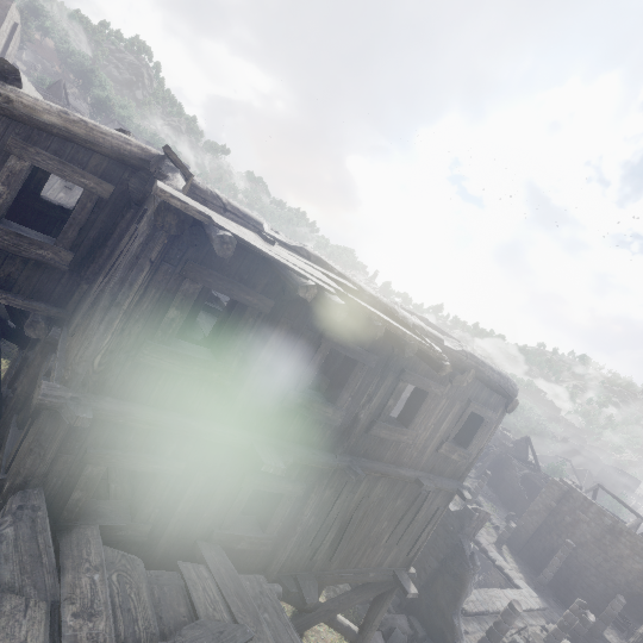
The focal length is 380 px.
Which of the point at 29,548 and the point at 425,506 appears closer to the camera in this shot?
the point at 29,548

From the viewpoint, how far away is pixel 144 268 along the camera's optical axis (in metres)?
4.50

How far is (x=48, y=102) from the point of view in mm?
5391

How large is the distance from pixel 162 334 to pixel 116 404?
1057 millimetres

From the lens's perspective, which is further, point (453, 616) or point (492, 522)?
point (492, 522)

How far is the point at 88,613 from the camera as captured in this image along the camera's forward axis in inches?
147

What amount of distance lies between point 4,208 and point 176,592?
18.9ft

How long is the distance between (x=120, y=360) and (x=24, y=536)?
2148 millimetres

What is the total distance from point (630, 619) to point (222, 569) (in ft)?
133

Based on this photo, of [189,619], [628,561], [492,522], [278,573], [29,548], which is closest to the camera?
[29,548]

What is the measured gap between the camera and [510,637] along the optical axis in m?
18.5

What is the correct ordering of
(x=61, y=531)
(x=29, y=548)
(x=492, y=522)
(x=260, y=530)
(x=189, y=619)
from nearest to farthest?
(x=29, y=548) → (x=189, y=619) → (x=61, y=531) → (x=260, y=530) → (x=492, y=522)

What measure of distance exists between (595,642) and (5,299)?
1325 inches

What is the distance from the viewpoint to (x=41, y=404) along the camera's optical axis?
4.24m

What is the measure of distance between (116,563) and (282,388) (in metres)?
3.12

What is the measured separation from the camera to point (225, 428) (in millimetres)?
5693

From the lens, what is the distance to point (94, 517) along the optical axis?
5.22 m

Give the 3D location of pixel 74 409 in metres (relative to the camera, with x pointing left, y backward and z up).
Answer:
(2.87, -4.33, -1.03)

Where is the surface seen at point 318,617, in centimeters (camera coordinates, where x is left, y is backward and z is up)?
(7, -870, -700)

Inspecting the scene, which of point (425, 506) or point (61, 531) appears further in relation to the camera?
point (425, 506)

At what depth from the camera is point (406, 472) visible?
8.30 m

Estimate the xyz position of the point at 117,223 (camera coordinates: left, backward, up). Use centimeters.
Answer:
(332, -620, 158)

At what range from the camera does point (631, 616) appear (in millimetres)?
30324
